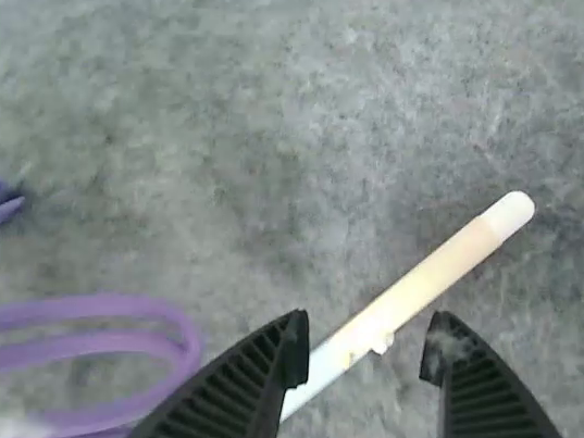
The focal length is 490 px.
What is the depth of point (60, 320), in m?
0.196
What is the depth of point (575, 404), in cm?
15.7
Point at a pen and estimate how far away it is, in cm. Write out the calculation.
Pixel: (427, 279)
Opposite edges: (387, 288), (411, 317)
Apparent size = sqrt((411 - 387)^2 + (317 - 288)^2) = 38 px
True size: about 1.3 cm
Distance from the camera = focal length * true size / apparent size = 490 * 1.3 / 38 = 16.8 cm
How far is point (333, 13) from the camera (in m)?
0.180
